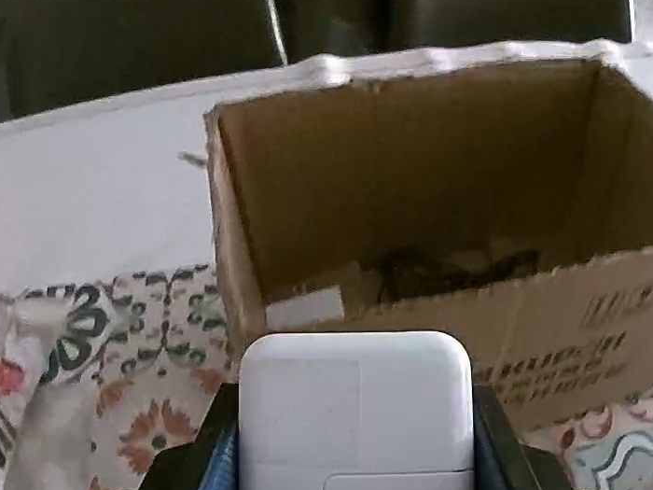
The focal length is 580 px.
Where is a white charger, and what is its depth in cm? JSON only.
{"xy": [354, 427], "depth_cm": 9.9}
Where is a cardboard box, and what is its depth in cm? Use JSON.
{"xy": [550, 171], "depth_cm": 36.0}
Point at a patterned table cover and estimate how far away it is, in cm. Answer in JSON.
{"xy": [136, 369], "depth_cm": 35.6}
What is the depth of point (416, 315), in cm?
19.5
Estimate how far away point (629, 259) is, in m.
0.202
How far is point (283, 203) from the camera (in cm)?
33.2
